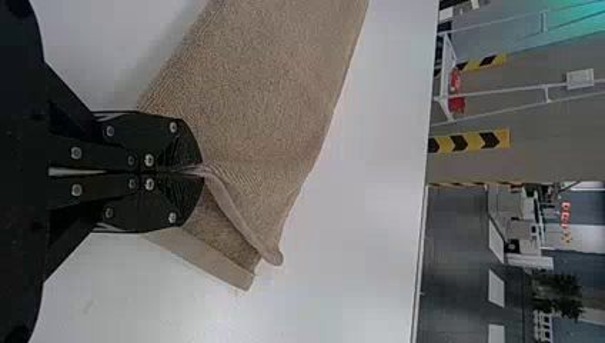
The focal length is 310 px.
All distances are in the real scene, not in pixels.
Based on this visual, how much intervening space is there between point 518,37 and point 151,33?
2661 millimetres

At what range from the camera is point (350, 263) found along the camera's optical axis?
1.265 feet

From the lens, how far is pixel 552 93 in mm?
1927

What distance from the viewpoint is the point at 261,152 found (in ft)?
0.890

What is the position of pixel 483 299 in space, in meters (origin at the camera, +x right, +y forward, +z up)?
(2.932, 5.120, -2.152)

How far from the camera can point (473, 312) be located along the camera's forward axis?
4.466 meters

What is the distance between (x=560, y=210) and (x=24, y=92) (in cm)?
1383.2

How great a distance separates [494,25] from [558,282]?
1272.8cm

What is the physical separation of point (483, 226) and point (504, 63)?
4056mm

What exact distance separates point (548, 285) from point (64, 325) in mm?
14700

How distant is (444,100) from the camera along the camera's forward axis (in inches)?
79.19

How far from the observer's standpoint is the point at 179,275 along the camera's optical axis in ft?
0.697

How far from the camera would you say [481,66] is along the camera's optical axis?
2294mm

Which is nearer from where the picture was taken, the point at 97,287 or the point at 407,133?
the point at 97,287

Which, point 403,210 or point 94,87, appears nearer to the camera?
point 94,87

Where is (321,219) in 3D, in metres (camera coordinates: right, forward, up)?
(0.016, 0.344, -0.054)

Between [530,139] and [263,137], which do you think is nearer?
[263,137]

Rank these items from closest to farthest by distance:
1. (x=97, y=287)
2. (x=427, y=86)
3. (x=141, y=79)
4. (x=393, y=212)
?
(x=97, y=287), (x=141, y=79), (x=393, y=212), (x=427, y=86)

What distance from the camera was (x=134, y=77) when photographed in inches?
7.77

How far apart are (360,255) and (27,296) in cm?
34.6

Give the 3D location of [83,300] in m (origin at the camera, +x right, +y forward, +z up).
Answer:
(-0.123, 0.168, -0.072)

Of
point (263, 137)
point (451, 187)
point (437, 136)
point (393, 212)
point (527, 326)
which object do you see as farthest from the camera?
point (527, 326)

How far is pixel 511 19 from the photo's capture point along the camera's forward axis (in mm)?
2149
